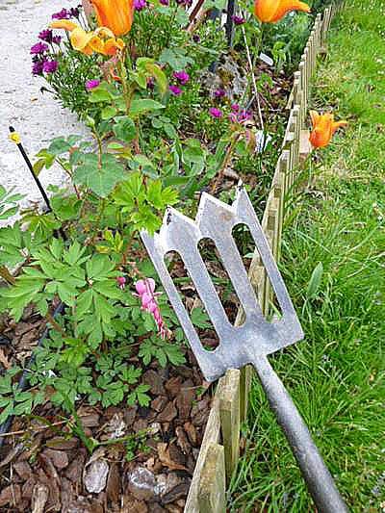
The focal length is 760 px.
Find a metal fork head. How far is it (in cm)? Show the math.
Pixel: (233, 264)
Endpoints: (202, 194), (254, 360)
Size in pixels = sqrt((254 - 202)^2 + (360 - 194)^2) = 174 px
Real size ≈ 20.0 cm
Depth = focal length * real size / size in pixels = 760 * 20.0 / 174 = 87.4 cm
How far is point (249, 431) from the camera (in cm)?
104.6
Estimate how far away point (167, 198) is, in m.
0.847
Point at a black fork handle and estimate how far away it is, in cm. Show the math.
Pixel: (299, 441)
Endpoints: (259, 358), (336, 512)
Size in pixels = sqrt((336 - 259)^2 + (512 - 358)^2) = 172 px
Real size ≈ 19.2 cm
Depth = focal length * real size / size in pixels = 760 * 19.2 / 172 = 84.8 cm
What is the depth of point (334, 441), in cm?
103.9
